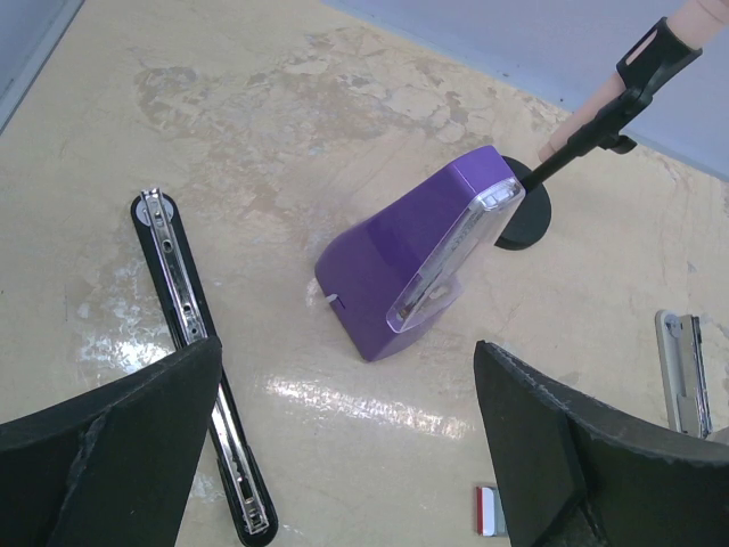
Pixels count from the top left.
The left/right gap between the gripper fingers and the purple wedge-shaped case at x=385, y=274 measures 0.019m to the right.
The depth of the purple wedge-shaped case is 0.316m.
